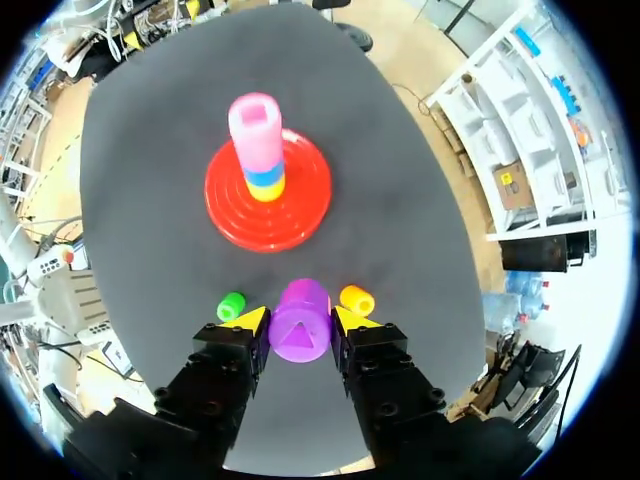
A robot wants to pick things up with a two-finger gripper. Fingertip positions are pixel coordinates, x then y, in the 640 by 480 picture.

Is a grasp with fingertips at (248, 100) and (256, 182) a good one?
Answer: Yes

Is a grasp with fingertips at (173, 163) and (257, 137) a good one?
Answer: No

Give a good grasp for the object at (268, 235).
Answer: [[214, 143], [295, 117]]

